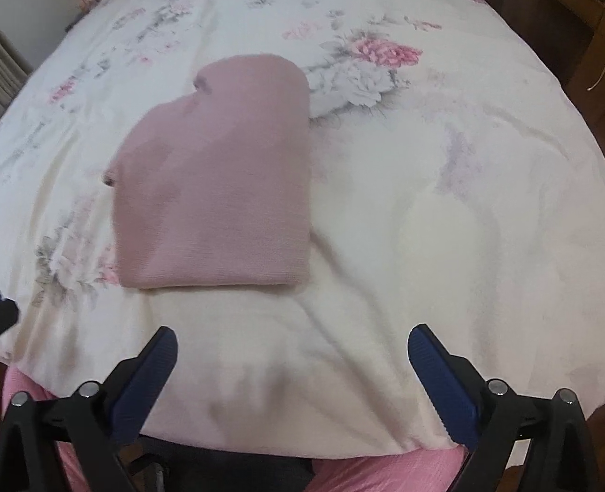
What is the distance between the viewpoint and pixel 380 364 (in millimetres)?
263

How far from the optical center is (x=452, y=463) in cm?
21.9

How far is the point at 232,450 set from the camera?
0.24 m

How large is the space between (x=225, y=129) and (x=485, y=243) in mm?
330

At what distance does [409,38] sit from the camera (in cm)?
43.5

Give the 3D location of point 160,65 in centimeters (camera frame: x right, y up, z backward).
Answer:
(-31.9, 41.2, -50.1)

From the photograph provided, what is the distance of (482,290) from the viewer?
0.905ft

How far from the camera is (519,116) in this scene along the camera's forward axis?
0.36 m

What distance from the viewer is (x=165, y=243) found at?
0.28 m

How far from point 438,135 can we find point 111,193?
0.49 meters

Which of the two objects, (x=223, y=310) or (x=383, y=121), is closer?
(x=223, y=310)

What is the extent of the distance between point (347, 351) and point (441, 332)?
0.336 ft

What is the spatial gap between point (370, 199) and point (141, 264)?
0.27m

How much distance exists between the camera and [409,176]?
13.00 inches

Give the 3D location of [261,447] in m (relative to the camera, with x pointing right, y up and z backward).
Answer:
(-0.040, -0.209, -0.243)

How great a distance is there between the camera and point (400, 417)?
24.3 cm

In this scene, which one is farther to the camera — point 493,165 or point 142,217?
point 493,165

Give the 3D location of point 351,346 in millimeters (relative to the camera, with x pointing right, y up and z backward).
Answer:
(49, -100, -272)

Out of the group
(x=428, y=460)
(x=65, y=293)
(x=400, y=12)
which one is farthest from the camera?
(x=400, y=12)

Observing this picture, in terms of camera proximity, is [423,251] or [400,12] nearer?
[423,251]

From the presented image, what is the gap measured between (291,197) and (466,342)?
24.3 cm

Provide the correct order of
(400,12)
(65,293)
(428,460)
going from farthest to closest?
(400,12) → (65,293) → (428,460)

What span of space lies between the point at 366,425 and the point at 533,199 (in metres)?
0.36
